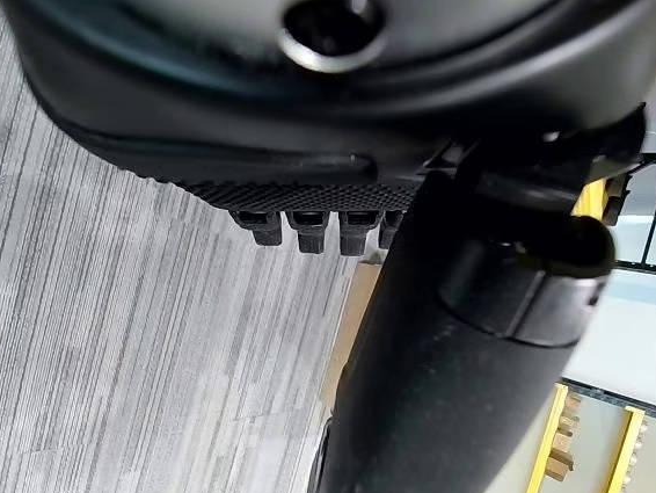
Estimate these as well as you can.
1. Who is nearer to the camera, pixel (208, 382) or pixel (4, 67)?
pixel (4, 67)
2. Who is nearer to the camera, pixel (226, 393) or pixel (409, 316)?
pixel (409, 316)
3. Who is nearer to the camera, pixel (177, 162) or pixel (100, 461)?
pixel (177, 162)
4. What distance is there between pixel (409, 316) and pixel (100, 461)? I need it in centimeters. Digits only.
87.6
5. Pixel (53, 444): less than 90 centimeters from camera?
yes
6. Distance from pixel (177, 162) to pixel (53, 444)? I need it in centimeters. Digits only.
80.8
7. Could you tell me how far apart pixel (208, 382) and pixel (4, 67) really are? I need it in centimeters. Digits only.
67.4
